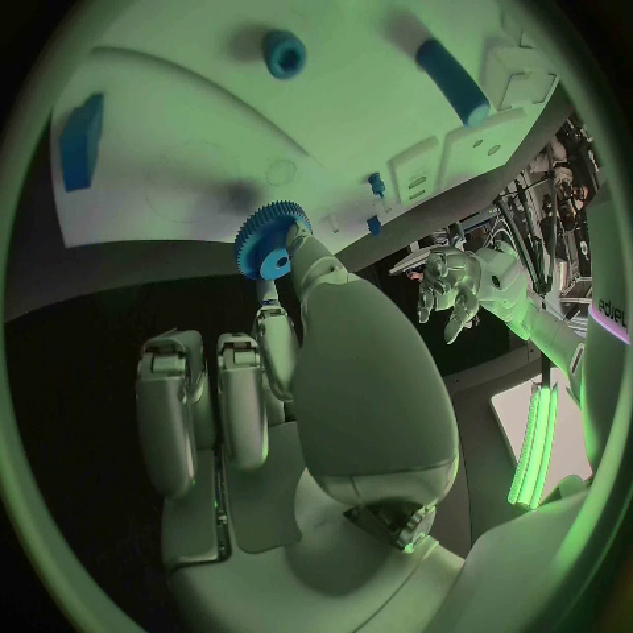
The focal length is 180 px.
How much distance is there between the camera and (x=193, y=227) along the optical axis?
12.1 centimetres

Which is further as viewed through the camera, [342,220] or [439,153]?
[342,220]

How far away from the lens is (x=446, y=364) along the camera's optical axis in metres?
2.27

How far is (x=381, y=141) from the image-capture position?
10.8cm

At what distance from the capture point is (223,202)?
4.50 inches

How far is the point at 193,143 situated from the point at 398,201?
0.824 ft

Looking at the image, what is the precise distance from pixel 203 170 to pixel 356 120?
0.10m

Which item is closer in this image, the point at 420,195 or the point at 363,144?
the point at 363,144

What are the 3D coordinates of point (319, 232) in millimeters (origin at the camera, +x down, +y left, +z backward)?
(-94, -11, -241)

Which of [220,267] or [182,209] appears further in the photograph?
[220,267]

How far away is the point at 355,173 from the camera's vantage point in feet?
0.47

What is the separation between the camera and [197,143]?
0.210 ft

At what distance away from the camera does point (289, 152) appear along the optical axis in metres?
0.10

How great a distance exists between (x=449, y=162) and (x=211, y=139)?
230mm

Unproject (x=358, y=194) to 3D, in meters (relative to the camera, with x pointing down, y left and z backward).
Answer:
(-0.110, -0.052, -0.179)

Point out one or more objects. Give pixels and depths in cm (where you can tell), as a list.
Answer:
- gear [273,239]
- board [185,160]: 6.8 cm

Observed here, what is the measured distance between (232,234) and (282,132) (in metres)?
0.10

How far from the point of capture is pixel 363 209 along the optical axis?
21.8cm
